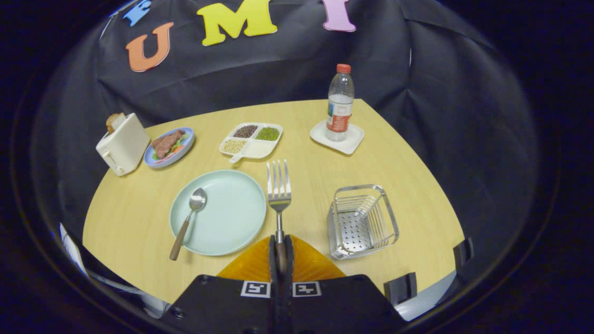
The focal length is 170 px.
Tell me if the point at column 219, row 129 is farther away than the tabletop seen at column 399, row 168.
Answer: yes
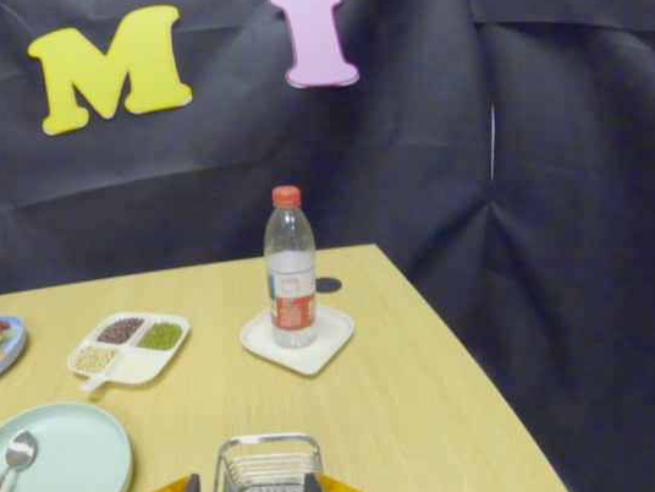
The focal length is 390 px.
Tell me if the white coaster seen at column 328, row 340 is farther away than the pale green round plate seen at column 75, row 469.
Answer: yes
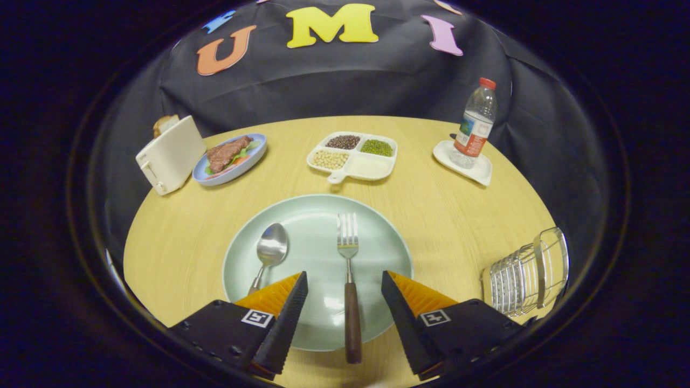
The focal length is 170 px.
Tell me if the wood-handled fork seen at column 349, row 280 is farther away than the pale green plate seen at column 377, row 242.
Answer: no
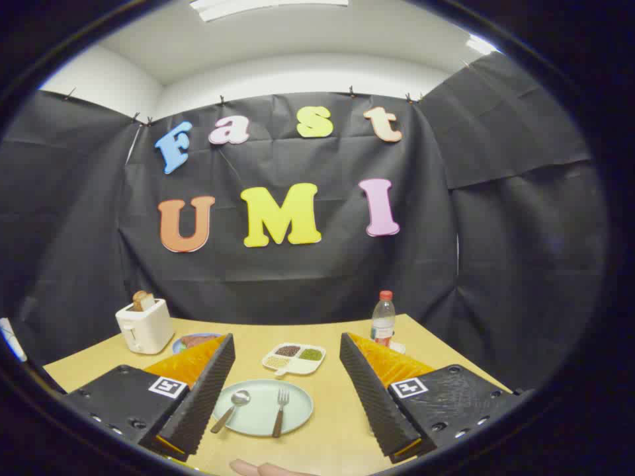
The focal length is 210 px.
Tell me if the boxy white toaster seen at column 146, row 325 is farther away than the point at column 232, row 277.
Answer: no
